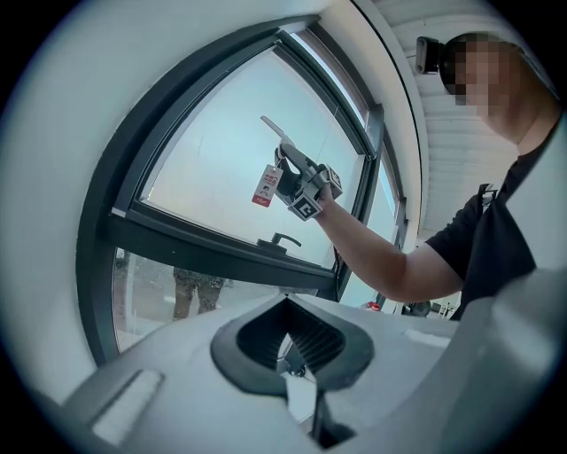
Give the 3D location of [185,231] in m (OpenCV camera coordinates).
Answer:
(-0.214, 0.009, 0.246)

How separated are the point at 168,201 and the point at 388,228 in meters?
2.072

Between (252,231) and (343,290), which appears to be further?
(343,290)

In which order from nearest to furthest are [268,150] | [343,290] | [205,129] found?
1. [205,129]
2. [268,150]
3. [343,290]

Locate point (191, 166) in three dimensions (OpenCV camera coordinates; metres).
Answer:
(-0.240, -0.158, 0.282)

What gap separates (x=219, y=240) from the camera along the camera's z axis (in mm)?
300

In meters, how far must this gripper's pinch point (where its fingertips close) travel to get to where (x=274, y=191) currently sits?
0.231

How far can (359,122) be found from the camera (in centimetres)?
53.2

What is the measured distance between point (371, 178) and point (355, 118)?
0.359 m

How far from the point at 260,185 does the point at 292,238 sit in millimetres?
252

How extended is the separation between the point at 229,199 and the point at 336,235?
297 mm

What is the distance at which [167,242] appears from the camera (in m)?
0.223

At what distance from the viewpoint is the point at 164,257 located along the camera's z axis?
22.2 centimetres

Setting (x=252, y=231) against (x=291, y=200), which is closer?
(x=291, y=200)

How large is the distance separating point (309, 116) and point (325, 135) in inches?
4.69

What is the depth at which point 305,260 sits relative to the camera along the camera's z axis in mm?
546

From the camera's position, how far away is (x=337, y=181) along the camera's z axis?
0.320 metres

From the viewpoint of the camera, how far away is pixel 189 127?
9.90 inches

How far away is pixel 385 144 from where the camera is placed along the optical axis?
1.150 m

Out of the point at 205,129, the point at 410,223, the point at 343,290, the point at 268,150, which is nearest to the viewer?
the point at 205,129

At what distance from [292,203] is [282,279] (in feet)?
0.889

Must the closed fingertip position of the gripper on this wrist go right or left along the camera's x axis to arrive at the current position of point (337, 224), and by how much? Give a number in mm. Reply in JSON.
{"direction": "right", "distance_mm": 113}

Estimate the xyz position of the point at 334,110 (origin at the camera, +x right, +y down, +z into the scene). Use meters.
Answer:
(0.239, -0.578, 0.508)

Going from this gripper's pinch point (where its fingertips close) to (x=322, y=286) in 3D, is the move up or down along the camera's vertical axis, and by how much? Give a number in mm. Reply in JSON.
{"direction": "down", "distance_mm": 230}

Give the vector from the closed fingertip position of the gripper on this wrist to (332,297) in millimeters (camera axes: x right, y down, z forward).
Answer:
(242, 318, 533)

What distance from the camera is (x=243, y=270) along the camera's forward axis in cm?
34.3
